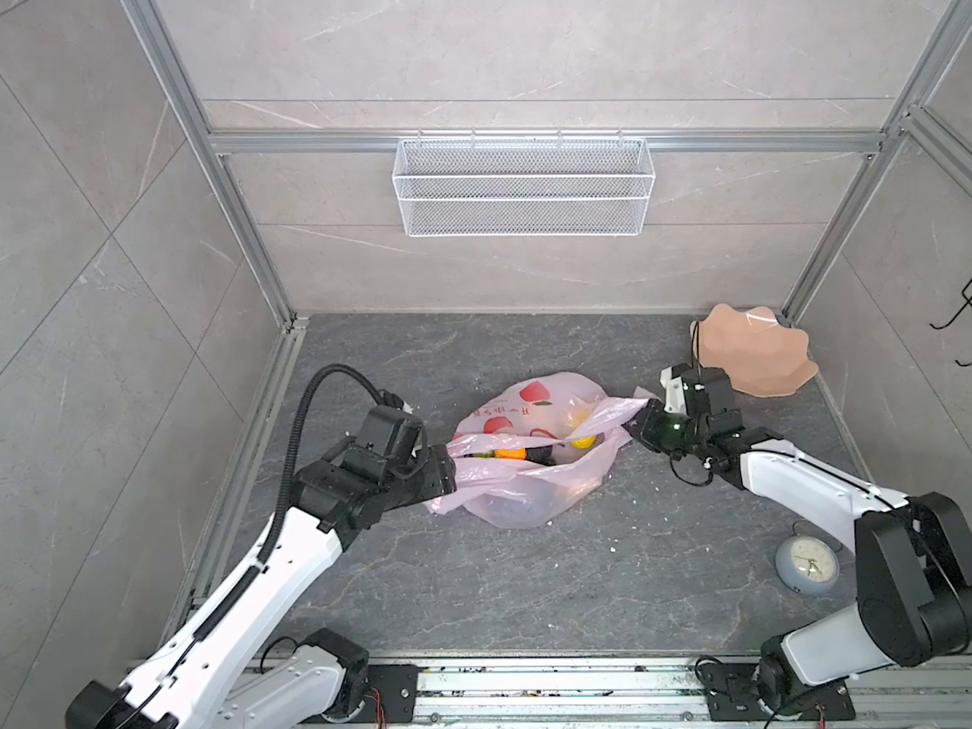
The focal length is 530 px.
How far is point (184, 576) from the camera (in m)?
0.906
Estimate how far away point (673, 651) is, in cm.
79.7
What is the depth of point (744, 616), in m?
0.822
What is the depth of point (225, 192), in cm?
98.7
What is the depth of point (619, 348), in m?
1.172
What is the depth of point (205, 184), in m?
0.969
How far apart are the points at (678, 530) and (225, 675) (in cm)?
70.3
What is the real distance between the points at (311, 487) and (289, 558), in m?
0.072
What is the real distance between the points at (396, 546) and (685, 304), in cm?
82.8
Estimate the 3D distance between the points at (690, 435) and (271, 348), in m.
0.958
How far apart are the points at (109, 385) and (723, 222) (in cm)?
109.8
